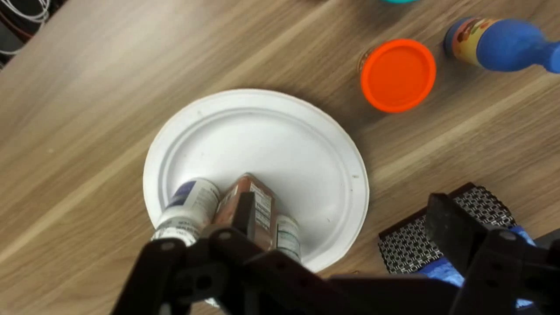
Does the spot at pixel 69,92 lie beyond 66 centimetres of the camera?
no

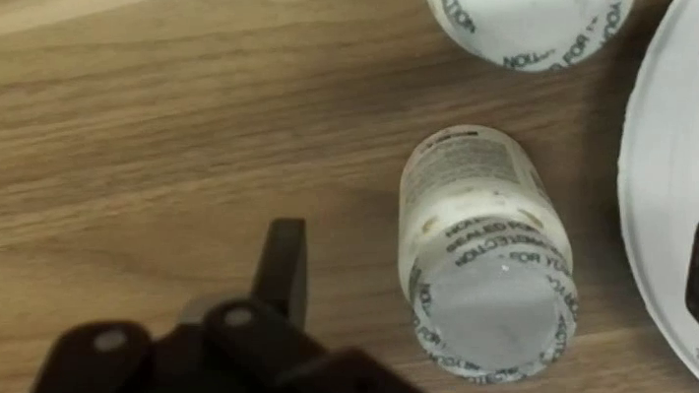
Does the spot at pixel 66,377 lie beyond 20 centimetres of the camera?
no

